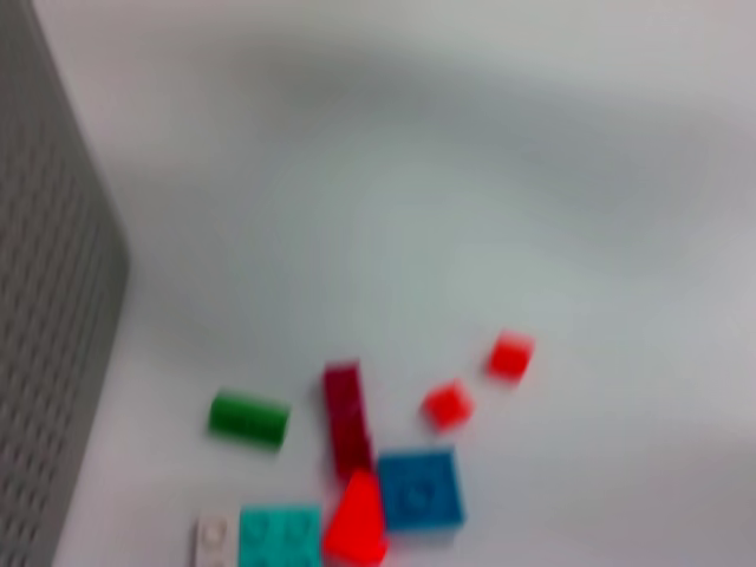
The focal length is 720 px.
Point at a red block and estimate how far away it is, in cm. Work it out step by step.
Position in the image: (447, 406)
Edges: (427, 416), (468, 396)
Size in pixels = sqrt((468 - 427)**2 + (416 - 396)**2) = 46 px
True size ~ 1.9 cm
Depth = focal length * true size / size in pixels = 720 * 1.9 / 46 = 29.7 cm
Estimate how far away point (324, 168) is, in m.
0.38
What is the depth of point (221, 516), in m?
0.28
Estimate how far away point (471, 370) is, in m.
0.32
